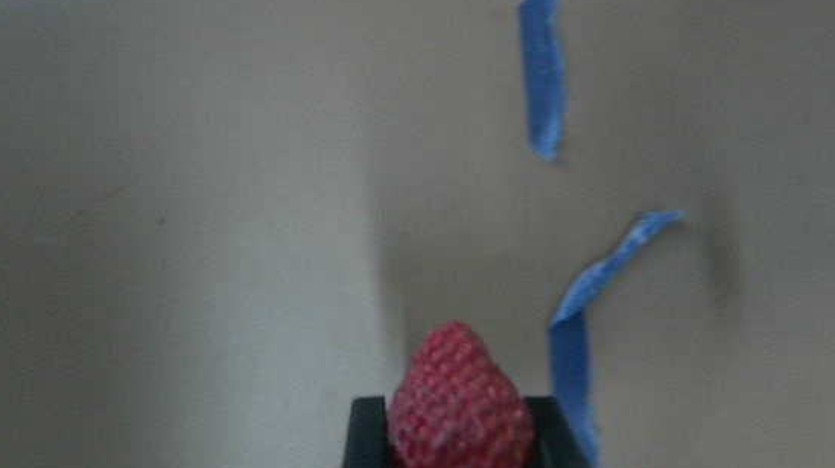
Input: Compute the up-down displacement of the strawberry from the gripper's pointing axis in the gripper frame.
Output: 1.5 centimetres up.
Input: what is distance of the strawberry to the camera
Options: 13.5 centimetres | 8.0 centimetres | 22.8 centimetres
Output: 13.5 centimetres
